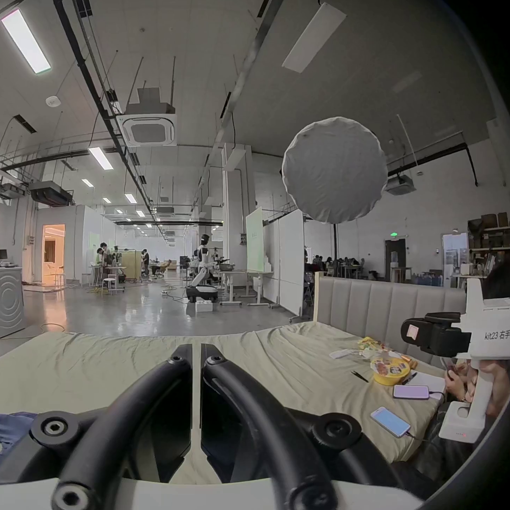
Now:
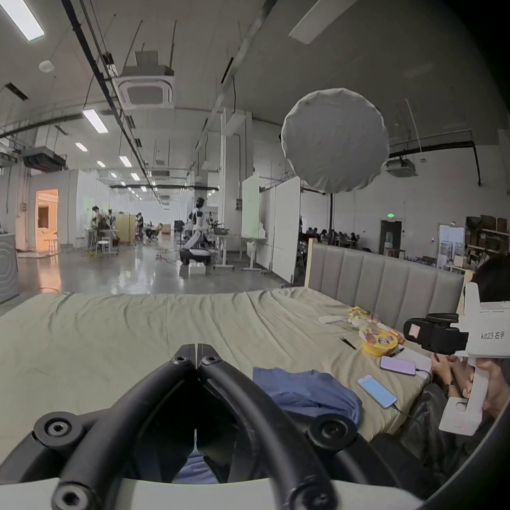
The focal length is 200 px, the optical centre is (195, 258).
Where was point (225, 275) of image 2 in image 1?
[232, 311]
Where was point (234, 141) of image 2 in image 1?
[236, 175]
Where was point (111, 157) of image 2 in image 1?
[116, 194]
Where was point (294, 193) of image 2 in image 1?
[297, 224]
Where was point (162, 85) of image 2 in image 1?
[164, 123]
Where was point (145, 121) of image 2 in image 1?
[149, 158]
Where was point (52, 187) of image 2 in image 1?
[59, 222]
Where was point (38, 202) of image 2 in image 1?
[45, 236]
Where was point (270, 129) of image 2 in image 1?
[269, 161]
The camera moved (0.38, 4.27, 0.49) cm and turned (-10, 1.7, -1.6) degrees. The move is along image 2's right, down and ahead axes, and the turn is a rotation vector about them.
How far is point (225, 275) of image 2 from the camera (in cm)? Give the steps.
Match in image 1: (232, 311)
Lens distortion: small
With the camera's turn undone = (232, 311) rotated by (10, -1.7, 1.6) degrees = (224, 276)
Shift in x = 224 - 225 = -1 px, too small to triangulate
Depth by eye: about 381.0 cm
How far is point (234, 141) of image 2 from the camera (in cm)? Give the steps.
Match in image 1: (236, 175)
Lens distortion: too large to triangulate
Depth by eye: about 598.0 cm
